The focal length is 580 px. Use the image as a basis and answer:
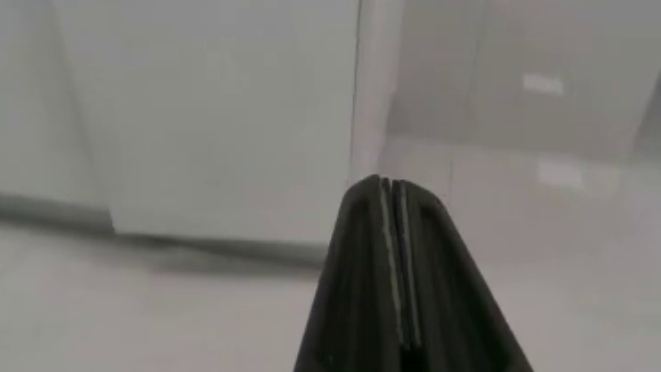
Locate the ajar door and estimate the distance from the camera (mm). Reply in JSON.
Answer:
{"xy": [207, 56], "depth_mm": 815}

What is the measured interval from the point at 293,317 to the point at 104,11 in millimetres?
542

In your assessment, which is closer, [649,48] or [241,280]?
[241,280]

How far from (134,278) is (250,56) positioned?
48.2 centimetres

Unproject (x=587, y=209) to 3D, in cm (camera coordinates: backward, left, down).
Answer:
(-119.5, -53.6, 4.9)

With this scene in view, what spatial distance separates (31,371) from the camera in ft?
2.906

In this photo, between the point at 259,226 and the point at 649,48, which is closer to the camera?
the point at 259,226

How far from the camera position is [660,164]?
4.327ft

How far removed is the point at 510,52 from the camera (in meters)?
1.346

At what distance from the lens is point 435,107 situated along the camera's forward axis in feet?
4.806

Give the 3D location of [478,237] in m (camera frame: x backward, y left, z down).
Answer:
(-1.124, -0.290, 0.102)

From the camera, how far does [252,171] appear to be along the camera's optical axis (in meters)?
0.920

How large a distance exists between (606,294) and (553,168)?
387mm

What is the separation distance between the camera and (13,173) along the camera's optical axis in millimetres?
1040

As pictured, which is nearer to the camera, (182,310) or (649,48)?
(182,310)

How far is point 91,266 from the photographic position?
1066 millimetres

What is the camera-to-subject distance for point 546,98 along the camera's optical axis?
139.3 cm

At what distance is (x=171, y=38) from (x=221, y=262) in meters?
0.432
